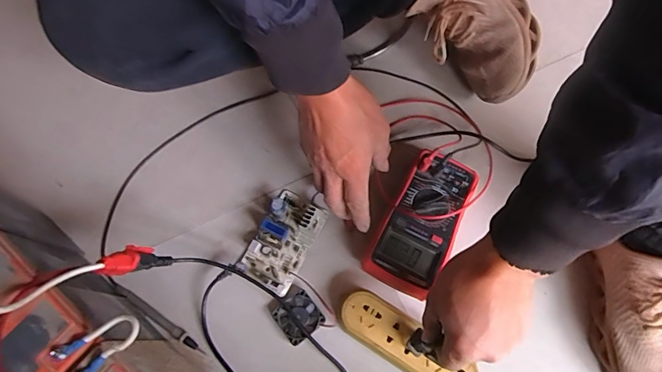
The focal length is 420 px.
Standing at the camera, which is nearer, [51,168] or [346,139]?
[346,139]

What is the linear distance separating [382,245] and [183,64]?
0.947 ft

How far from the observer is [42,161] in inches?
22.47

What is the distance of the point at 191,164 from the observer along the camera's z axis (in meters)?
0.58

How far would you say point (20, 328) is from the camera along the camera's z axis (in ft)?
1.13

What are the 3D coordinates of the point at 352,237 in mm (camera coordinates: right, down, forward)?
(28, 66, 537)

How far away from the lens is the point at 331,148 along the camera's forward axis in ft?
1.32

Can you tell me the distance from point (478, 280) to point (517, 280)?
1.30 inches

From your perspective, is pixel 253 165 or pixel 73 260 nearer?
pixel 73 260

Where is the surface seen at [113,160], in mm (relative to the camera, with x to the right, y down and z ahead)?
(-298, -35, 571)

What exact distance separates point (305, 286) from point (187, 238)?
0.16 m

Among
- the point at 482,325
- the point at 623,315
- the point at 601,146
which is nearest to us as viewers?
the point at 601,146

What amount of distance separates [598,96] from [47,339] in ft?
1.45

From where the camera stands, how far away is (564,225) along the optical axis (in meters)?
0.29

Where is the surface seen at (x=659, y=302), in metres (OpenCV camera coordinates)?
(0.345, 0.122, 0.439)

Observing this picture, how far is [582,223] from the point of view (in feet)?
0.92

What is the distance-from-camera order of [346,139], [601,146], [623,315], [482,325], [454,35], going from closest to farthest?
[601,146] → [482,325] → [346,139] → [623,315] → [454,35]

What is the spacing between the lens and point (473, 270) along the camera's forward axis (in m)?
0.36

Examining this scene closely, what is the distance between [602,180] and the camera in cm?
25.0

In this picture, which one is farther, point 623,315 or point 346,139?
point 623,315

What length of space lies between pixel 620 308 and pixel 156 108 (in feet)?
2.07

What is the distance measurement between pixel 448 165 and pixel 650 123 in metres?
0.33

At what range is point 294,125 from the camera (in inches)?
23.75
